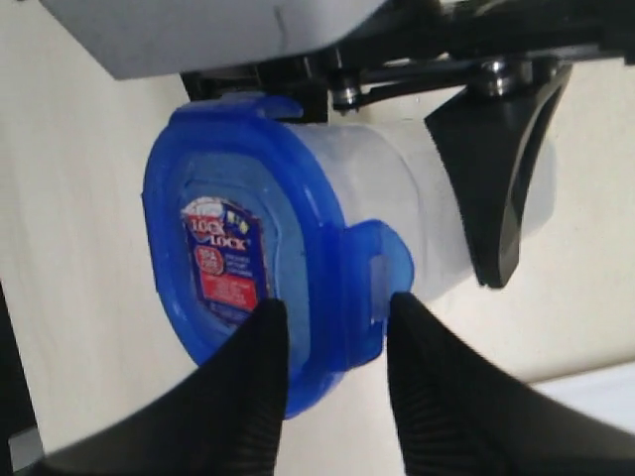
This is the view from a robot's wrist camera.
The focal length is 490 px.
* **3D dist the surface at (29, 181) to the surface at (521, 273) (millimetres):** 274
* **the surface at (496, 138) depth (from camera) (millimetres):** 125
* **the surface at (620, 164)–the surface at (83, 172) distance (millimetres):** 289
